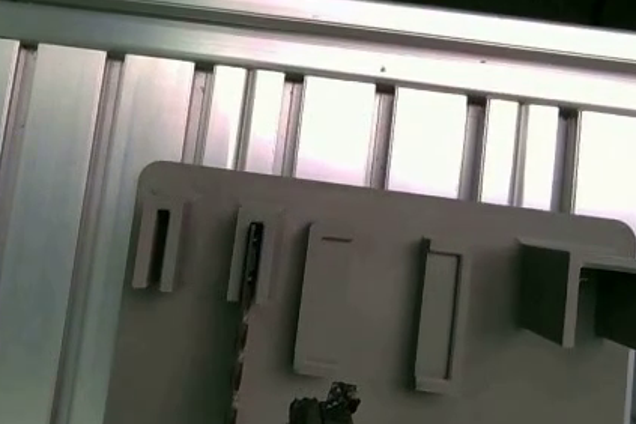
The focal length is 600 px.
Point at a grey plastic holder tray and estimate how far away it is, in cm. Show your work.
Position in the image: (472, 319)
Opposite edges: (120, 324), (626, 389)
Apparent size = sqrt((626 - 120)^2 + (389 - 324)^2) = 510 px
Actual size ≈ 20.9 cm
Depth = focal length * actual size / apparent size = 600 * 20.9 / 510 = 24.6 cm
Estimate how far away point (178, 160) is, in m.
0.254
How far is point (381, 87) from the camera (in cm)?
26.1
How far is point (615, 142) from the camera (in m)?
0.255
